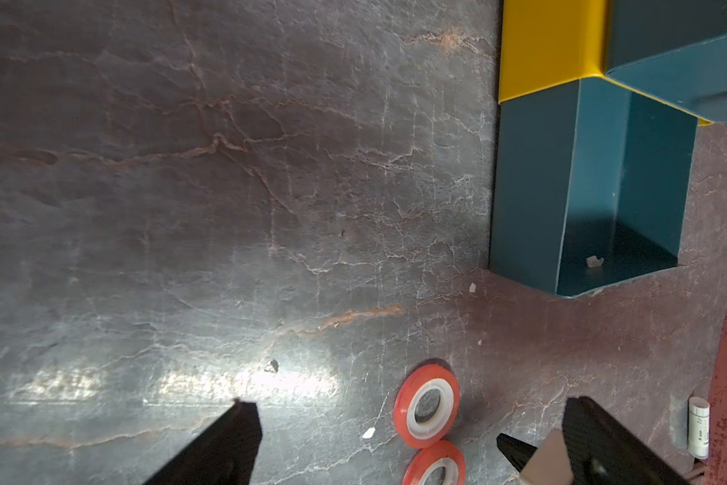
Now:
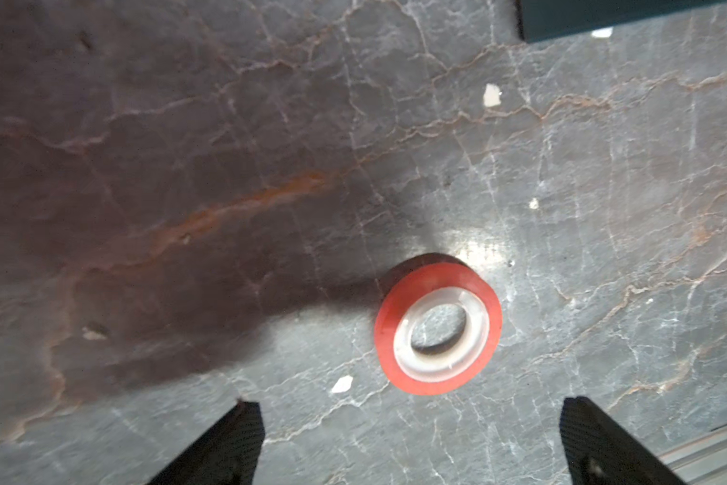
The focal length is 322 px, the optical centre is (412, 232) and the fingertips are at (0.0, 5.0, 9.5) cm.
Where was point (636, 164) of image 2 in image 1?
[522, 332]
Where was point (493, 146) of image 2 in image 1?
[469, 310]
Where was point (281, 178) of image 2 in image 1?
[385, 304]
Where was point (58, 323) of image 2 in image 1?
[259, 357]
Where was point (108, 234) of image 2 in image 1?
[306, 314]
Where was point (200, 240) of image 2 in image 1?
[341, 326]
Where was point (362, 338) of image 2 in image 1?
[388, 402]
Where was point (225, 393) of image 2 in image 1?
[311, 423]
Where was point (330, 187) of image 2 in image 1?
[402, 313]
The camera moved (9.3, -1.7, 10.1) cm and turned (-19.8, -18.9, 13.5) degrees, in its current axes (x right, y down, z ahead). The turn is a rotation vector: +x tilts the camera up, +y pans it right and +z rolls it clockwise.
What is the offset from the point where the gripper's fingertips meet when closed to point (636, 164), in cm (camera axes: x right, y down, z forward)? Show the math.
In image 1: (522, 332)
Lens distortion: small
Corrected for the turn = (522, 332) rotated by (19.8, 18.9, -13.5) degrees = (666, 179)
Parallax in x = 666 - 636 = 30 px
Pixels from centre = 666 - 412 = 254 px
Depth = (focal length * move right - pixels from centre * move ahead) / parallax = (322 * 9.3 - 254 * 10.1) / 30 = (2994.6 - 2565.4) / 30 = 429.2 / 30 = 14.3 cm
Right of the camera: about 10.0 cm
Down from the camera: about -2.9 cm
From the fingertips = (right, down, depth) - fingertips = (10.0, -2.9, 14.3) - (0.0, 5.0, 9.5) = (10.0, -7.9, 4.8) cm
Between the fingers? no
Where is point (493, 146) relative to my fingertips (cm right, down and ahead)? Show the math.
In image 1: (469, 310)
Lens distortion: small
Corrected for the turn = (469, 310) rotated by (19.8, 18.9, -13.5) degrees = (594, 169)
Parallax in x = 594 - 493 = 101 px
Pixels from centre = 594 - 412 = 182 px
Depth = (focal length * move right - pixels from centre * move ahead) / parallax = (322 * 9.3 - 182 * 10.1) / 101 = (2994.6 - 1838.2) / 101 = 1156.4 / 101 = 11.4 cm
Right of the camera = (x - centre x) * depth / focal length = (493 - 412) * 11.4 / 322 = 2.9 cm
Down from the camera = (y - centre y) * depth / focal length = (146 - 232) * 11.4 / 322 = -3.0 cm
From the fingertips = (right, down, depth) - fingertips = (2.9, -3.0, 11.4) - (0.0, 5.0, 9.5) = (2.9, -8.0, 1.9) cm
Between the fingers? no
